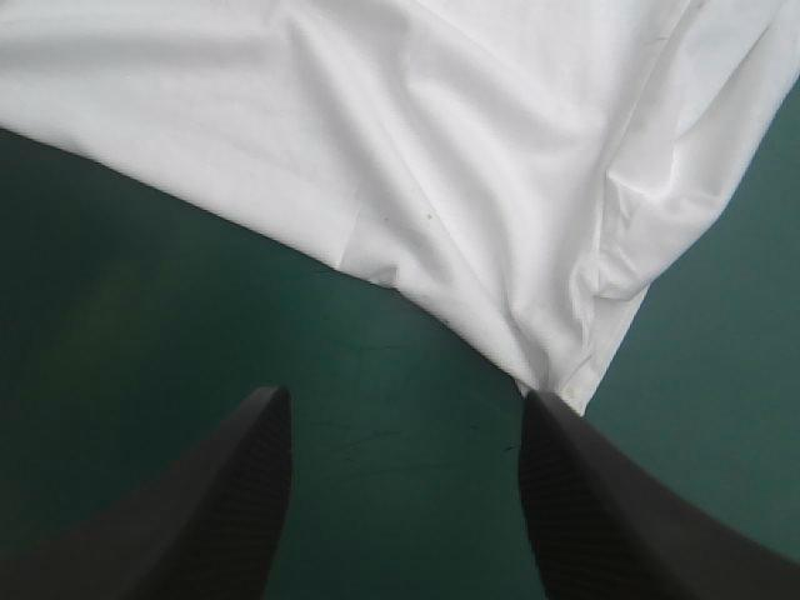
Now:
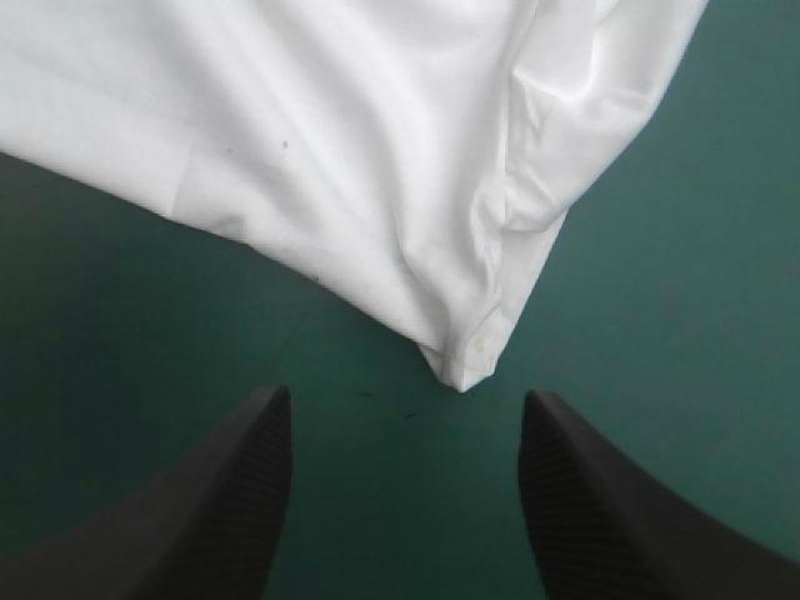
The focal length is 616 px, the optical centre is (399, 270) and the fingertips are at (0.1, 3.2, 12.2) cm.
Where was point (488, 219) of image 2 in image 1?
[583, 287]
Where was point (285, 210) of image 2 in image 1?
[426, 266]
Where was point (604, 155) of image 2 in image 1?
[681, 242]
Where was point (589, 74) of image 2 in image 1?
[670, 178]
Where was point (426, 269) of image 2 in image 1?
[530, 324]
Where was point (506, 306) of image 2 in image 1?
[595, 361]
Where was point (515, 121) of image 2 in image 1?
[609, 212]
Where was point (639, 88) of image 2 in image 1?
[711, 191]
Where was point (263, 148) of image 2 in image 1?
[412, 218]
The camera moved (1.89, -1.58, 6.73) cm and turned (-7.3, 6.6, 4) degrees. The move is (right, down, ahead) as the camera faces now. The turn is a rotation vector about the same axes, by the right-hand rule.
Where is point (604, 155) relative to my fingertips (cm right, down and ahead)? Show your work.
In image 1: (681, 242)
Lens distortion: small
With the camera's turn undone = (681, 242) rotated by (7.3, -6.6, -4) degrees = (598, 149)
Parallax in x = 598 − 604 = -6 px, too small to triangulate
Estimated depth ≈ 22.4 cm
Right of the camera = (x − centre x) × depth ÷ focal length = (604 − 399) × 22.4 ÷ 616 = 7.5 cm
Down from the camera = (y − centre y) × depth ÷ focal length = (155 − 270) × 22.4 ÷ 616 = -4.2 cm
From the fingertips = (right, down, depth) − fingertips = (7.5, -4.2, 22.4) − (0.1, 3.2, 12.2) = (7.4, -7.4, 10.2) cm
Would closing now pinch that exact spot? no
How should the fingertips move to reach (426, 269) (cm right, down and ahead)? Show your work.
In image 1: (530, 324)
Lens distortion: small
With the camera's turn undone = (530, 324) rotated by (7.3, -6.6, -4) degrees = (458, 238)
Parallax in x = 458 − 426 = 32 px
Pixels from centre = 458 − 399 = 59 px
Depth = (focal length × move right − pixels from centre × move ahead) ÷ parallax = (616 × 1.89 − 59 × 6.73) ÷ 32 = (1164.24 − 397.07) ÷ 32 = 767.17 ÷ 32 = 24.0 cm
Right of the camera = (x − centre x) × depth ÷ focal length = (426 − 399) × 24.0 ÷ 616 = 1.1 cm
Down from the camera = (y − centre y) × depth ÷ focal length = (269 − 270) × 24.0 ÷ 616 = 0.0 cm
From the fingertips = (right, down, depth) − fingertips = (1.1, 0.0, 24.0) − (0.1, 3.2, 12.2) = (1.0, -3.2, 11.8) cm
Would closing now pinch that exact spot? no
